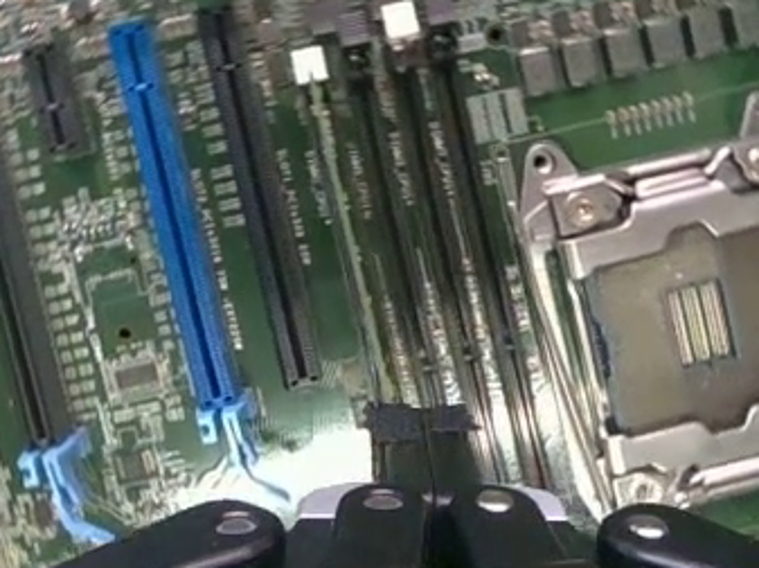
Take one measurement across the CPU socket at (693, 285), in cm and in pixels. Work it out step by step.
True size ≈ 8.4 cm
Opposite edges: (664, 155), (740, 492)
Size in pixels = √((740 − 664)² + (492 − 155)²) = 345 px
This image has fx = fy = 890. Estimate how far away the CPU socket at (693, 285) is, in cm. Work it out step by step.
Distance = focal length × true size ÷ size in pixels = 890 × 8.4 ÷ 345 = 21.7 cm
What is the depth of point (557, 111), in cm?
21.5
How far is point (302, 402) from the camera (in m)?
0.215
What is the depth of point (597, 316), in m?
0.214
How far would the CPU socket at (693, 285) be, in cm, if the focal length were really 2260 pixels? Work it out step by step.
Distance = focal length × true size ÷ size in pixels = 2260 × 8.4 ÷ 345 = 55.0 cm
